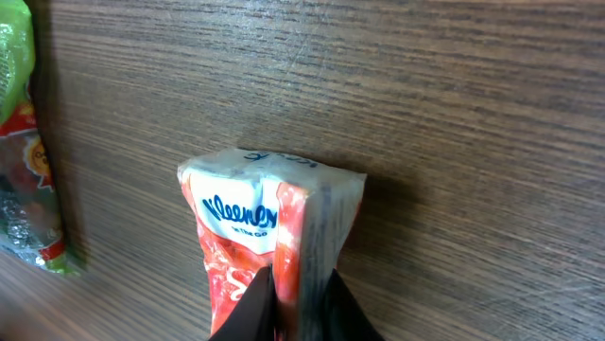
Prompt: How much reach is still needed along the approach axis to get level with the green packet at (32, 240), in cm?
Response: 6.5 centimetres forward.

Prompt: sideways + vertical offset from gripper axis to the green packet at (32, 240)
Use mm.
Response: Move the gripper 149 millimetres left and 35 millimetres down.

